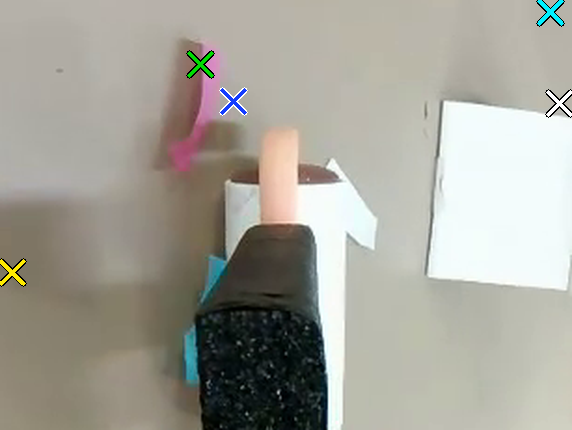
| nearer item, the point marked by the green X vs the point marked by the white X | point marked by the green X |
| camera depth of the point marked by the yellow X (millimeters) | 198 |
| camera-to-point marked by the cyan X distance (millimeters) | 507 |
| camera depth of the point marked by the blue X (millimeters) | 263 |
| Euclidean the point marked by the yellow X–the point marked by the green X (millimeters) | 105 |
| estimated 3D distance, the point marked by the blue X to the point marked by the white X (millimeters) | 373 |
